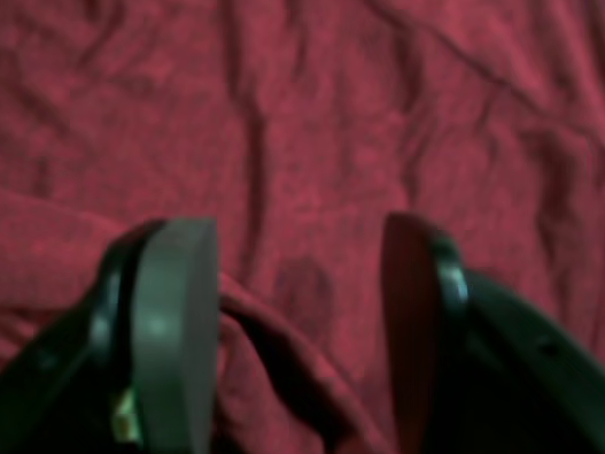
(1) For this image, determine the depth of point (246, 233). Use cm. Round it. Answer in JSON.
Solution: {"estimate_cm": 22}
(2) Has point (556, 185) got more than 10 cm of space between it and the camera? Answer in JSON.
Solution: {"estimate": true}
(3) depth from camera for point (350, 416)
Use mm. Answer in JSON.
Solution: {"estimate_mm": 199}
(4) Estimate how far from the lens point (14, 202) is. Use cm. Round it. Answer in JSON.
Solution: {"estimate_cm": 22}
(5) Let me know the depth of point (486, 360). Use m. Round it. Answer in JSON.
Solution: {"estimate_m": 0.08}
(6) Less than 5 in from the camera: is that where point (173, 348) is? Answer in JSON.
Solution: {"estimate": true}
